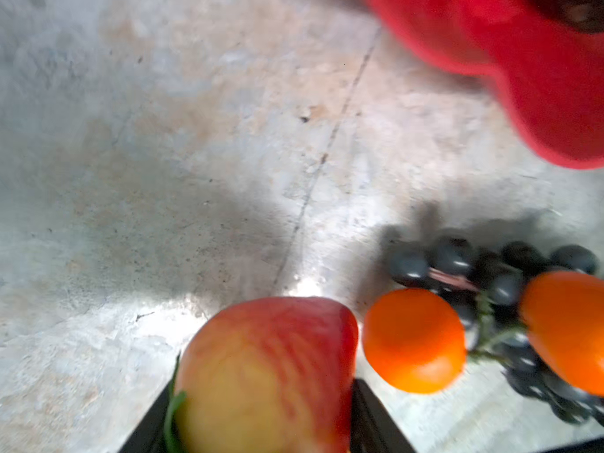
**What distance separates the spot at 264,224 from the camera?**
Roughly 0.138 m from the viewpoint.

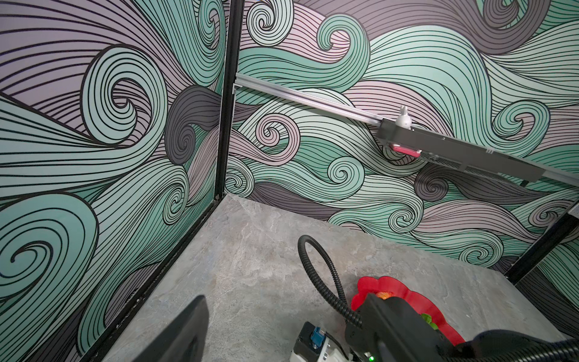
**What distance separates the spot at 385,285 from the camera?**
Roughly 0.539 m from the viewpoint.

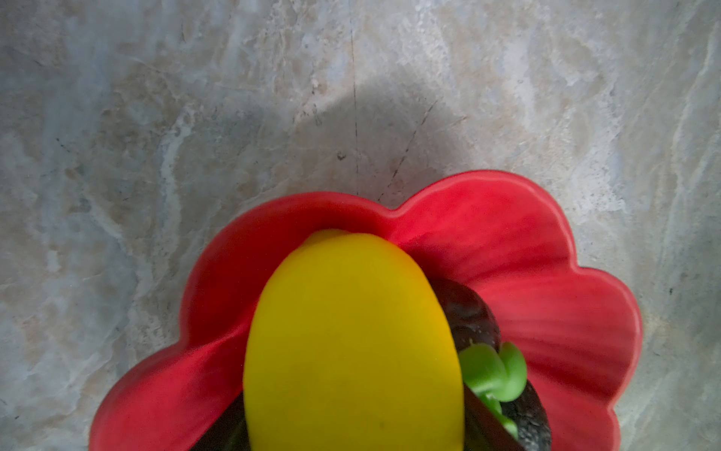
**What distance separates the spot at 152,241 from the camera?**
Roughly 0.127 m from the viewpoint.

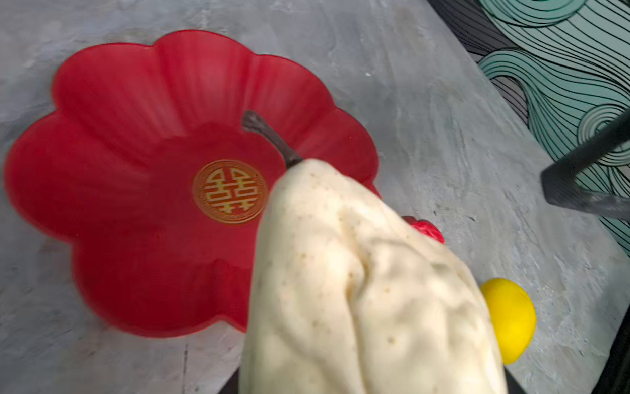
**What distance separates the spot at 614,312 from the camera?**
Roughly 0.422 m from the viewpoint.

